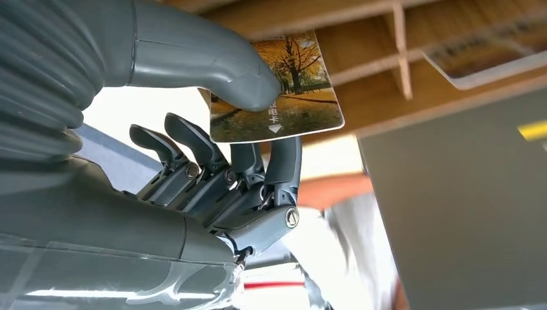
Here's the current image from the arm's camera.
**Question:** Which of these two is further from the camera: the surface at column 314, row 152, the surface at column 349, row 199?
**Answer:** the surface at column 349, row 199

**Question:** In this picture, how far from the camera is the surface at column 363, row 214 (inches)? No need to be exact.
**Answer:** 22 in

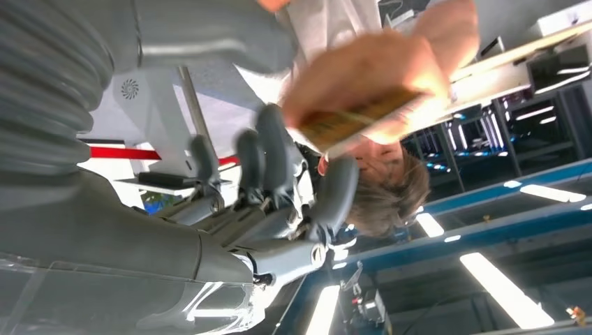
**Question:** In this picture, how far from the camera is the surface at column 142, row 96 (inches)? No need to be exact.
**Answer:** 52 in

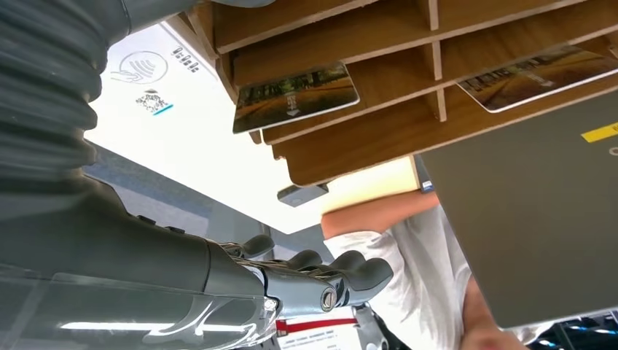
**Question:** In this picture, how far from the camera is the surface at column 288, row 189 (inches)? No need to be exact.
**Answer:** 20 in

